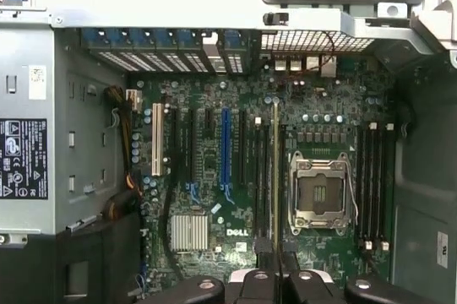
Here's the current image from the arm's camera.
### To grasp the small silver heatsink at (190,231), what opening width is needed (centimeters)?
~4 cm

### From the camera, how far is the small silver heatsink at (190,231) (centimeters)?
~40 cm

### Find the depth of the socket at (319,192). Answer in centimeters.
~41 cm

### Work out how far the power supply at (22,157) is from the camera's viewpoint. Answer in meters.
~0.26 m

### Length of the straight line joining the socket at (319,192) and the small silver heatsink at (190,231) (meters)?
~0.16 m

